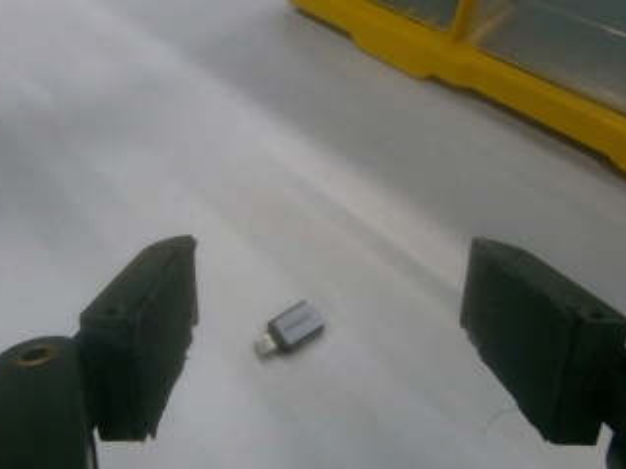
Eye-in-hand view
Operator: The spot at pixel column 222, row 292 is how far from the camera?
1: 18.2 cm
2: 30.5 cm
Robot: 1
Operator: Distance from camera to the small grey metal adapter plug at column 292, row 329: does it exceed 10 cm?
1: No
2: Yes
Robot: 2
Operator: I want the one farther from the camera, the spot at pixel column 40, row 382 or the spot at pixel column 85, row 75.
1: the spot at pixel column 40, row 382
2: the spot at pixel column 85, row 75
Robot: 2
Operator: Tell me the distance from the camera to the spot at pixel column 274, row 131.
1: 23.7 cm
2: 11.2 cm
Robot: 1
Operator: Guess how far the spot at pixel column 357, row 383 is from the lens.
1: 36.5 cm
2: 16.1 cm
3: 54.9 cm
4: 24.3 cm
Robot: 2
